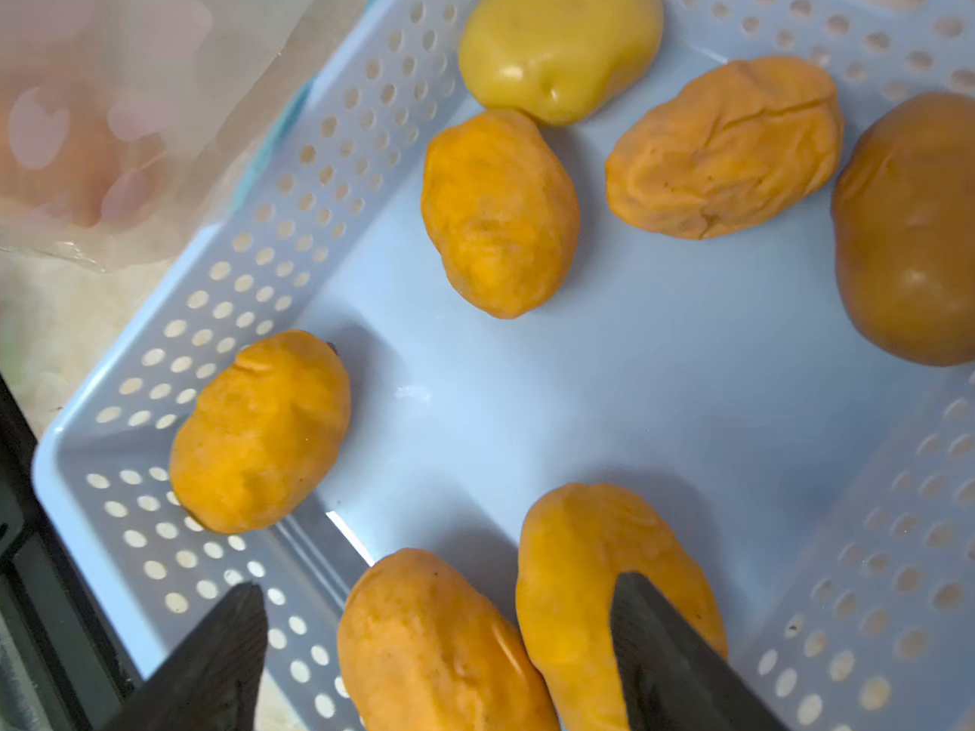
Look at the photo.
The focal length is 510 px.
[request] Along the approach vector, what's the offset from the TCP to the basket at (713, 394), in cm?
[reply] 11.0
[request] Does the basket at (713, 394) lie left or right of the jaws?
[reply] right
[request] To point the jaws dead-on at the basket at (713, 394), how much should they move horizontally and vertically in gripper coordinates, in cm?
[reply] 11.0 right, 2.9 down
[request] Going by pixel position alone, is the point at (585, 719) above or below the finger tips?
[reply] below
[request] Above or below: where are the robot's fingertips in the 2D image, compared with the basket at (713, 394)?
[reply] below
